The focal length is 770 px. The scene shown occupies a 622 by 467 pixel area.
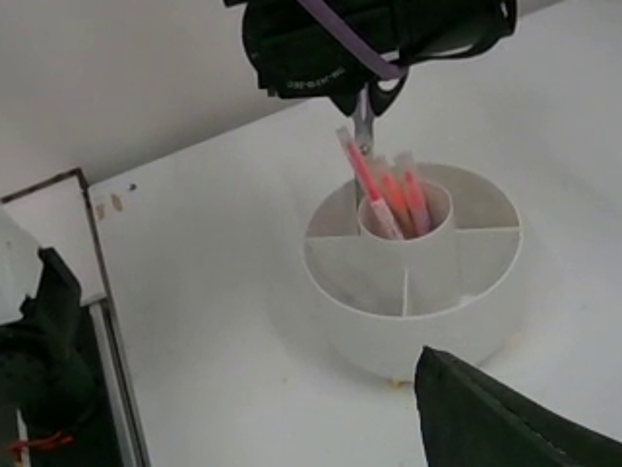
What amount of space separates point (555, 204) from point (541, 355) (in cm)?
15.5

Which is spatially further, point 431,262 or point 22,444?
point 22,444

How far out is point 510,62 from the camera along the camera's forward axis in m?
0.810

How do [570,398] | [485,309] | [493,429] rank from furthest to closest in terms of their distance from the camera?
[570,398] > [485,309] > [493,429]

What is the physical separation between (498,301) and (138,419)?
0.283m

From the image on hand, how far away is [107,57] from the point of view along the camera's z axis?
74.9 centimetres

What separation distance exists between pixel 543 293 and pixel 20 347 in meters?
0.386

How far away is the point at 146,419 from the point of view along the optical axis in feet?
1.897

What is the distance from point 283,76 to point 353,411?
27.7 cm

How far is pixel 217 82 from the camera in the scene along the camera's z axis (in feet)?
2.661

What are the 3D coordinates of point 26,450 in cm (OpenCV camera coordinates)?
(-22.3, 17.1, 57.3)

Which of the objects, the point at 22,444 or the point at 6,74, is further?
the point at 6,74

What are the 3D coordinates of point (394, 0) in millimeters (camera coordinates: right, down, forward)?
(35, -101, 345)

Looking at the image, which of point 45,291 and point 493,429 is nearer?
point 493,429

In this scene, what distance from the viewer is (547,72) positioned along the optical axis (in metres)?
0.788

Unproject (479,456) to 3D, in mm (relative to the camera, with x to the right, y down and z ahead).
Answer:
(25, 33, 116)

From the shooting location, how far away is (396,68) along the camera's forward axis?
1.225 feet

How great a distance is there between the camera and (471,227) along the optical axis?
559mm

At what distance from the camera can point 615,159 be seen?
68.7 centimetres

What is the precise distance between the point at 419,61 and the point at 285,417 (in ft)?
0.962

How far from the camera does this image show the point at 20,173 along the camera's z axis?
78.9 centimetres

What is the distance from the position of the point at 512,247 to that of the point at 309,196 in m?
0.246

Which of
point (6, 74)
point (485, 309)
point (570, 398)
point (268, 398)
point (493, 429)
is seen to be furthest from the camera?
point (6, 74)
